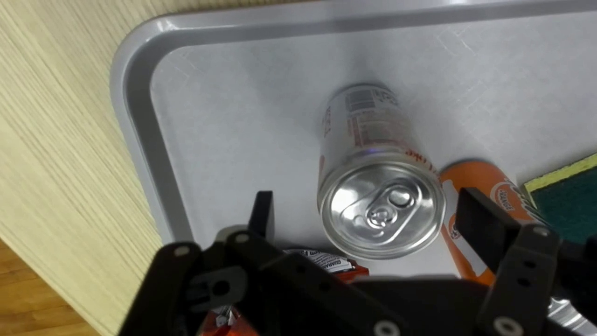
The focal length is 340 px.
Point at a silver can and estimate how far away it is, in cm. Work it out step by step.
Position in the image: (380, 194)
Endpoints: (317, 191), (423, 155)
Size in the image = sqrt((423 - 317)**2 + (191 - 155)**2) = 112 px
Real size ~ 4.8 cm
Depth = focal length * real size / size in the image = 340 * 4.8 / 112 = 14.6 cm
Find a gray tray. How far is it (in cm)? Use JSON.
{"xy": [226, 76], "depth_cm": 22.3}
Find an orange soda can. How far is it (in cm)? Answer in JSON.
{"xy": [473, 173], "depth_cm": 22.9}
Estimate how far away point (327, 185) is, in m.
0.15
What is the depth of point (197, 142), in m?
0.25
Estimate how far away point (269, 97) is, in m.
0.23
